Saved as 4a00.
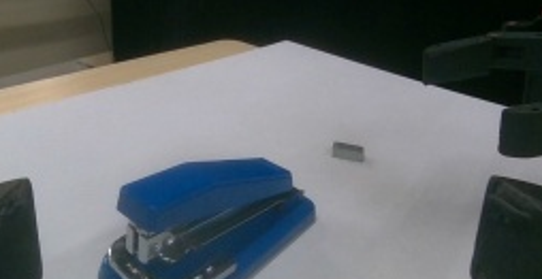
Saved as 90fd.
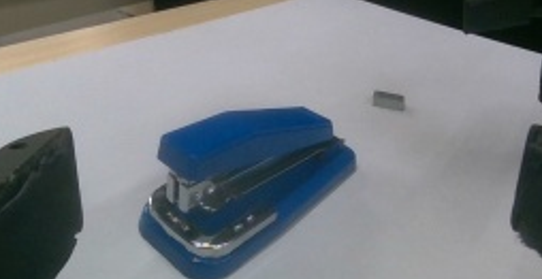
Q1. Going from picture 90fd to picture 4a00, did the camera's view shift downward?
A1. no

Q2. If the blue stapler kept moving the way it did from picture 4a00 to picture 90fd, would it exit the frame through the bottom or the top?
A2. the top

